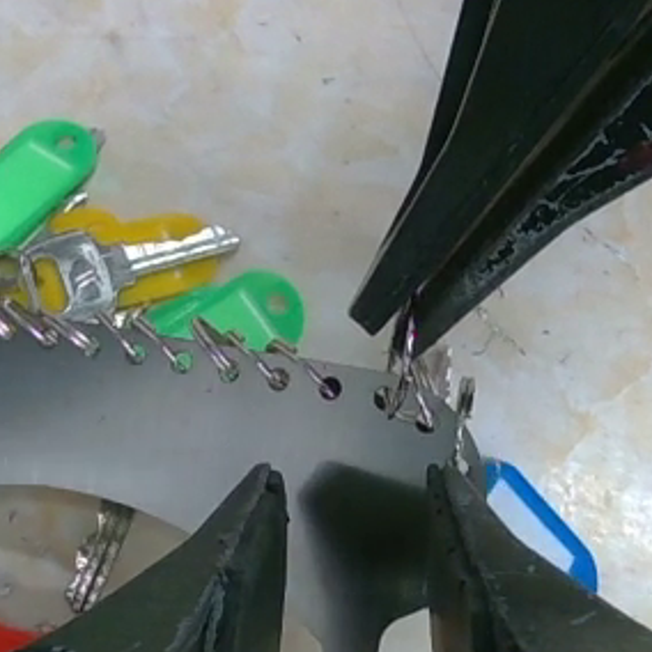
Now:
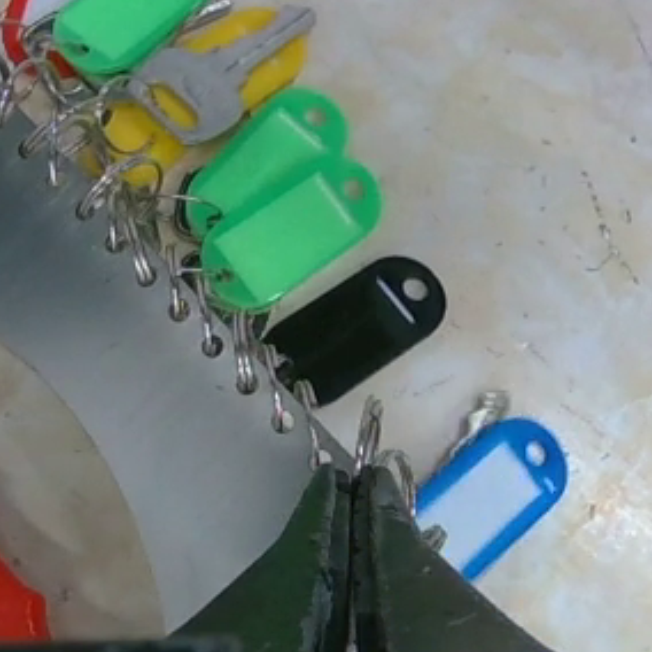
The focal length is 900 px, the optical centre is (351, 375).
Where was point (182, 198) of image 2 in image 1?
moved
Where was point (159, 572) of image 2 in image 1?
out of view
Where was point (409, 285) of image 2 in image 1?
hidden
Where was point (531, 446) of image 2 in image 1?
hidden
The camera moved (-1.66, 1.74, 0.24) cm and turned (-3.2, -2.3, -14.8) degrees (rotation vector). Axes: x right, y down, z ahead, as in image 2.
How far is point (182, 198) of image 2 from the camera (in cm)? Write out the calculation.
In image 1: it moved, so can't triangulate
Depth ~ 20.9 cm
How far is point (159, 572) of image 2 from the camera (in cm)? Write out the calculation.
In image 1: out of view, so can't triangulate
Depth ~ 17.8 cm
